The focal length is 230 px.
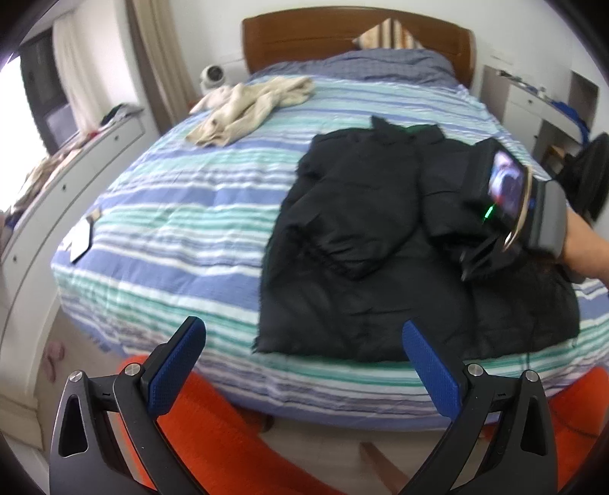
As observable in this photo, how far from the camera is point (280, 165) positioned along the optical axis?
0.478 m

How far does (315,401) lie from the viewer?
0.252 metres

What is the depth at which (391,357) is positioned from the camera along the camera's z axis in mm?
198

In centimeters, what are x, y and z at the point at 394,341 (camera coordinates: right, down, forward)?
(8.7, 8.3, 20.0)

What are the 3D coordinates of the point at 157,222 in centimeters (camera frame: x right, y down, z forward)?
(-29.1, -6.3, 40.4)

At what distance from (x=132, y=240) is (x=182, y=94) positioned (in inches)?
82.42

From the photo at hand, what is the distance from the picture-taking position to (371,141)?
0.394 meters

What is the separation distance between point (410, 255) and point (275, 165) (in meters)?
0.344

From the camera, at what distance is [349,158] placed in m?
0.357

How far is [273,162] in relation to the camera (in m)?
0.487

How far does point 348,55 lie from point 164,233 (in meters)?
1.671

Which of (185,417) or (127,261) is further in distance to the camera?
(127,261)

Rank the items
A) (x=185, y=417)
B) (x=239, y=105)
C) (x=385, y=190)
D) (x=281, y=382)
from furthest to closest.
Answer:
1. (x=239, y=105)
2. (x=385, y=190)
3. (x=281, y=382)
4. (x=185, y=417)

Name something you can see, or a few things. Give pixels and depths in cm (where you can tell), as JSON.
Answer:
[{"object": "headboard", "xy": [342, 34]}, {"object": "striped bedspread", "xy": [182, 213], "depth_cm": 41.5}]

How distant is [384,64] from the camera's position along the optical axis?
1073mm

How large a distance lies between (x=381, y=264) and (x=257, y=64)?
1.976m

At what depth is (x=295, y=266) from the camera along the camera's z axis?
0.271 metres

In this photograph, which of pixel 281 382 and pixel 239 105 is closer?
pixel 281 382
